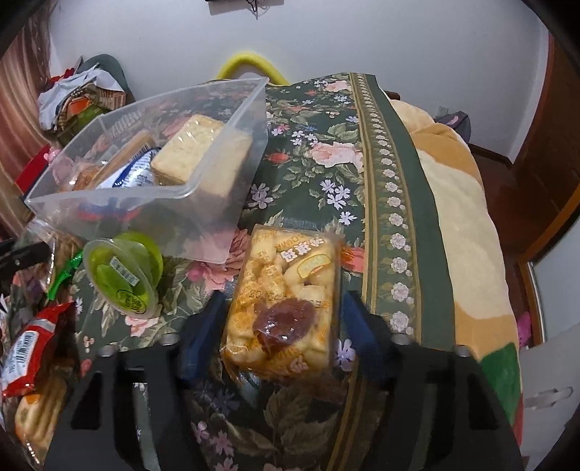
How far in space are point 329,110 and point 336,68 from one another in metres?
1.08

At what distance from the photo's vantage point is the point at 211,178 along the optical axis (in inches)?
4.27

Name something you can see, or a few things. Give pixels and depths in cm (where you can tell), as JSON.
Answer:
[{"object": "red snack wrapper", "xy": [27, 348]}, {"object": "soft tan blanket", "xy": [461, 203], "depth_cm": 16.6}, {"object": "pale square cracker pack", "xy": [198, 152]}, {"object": "pastry pack", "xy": [286, 301], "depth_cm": 9.1}, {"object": "big flowery cloth", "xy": [319, 174], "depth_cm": 18.8}, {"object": "small green jelly cup", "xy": [122, 272], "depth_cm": 9.5}]

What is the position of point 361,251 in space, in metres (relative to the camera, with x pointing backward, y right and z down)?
(-0.139, 0.046, 0.010)

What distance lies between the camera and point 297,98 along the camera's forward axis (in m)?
0.37

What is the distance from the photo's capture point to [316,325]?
0.08 m

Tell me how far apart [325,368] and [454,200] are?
184mm

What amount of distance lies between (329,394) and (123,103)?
1.76 meters

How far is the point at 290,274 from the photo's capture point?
9.9 centimetres

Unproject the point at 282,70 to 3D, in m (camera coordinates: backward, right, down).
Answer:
(-1.048, -0.033, -0.962)

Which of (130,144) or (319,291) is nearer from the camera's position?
(319,291)

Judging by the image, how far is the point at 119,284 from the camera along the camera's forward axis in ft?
0.32

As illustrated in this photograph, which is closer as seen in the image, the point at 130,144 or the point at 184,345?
the point at 184,345

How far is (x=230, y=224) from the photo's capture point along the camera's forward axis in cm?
14.6

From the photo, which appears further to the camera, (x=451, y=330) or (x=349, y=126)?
(x=349, y=126)

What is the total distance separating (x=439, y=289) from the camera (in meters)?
0.12

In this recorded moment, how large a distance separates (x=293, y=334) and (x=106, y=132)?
0.34 metres

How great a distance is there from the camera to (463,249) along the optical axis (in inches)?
5.29
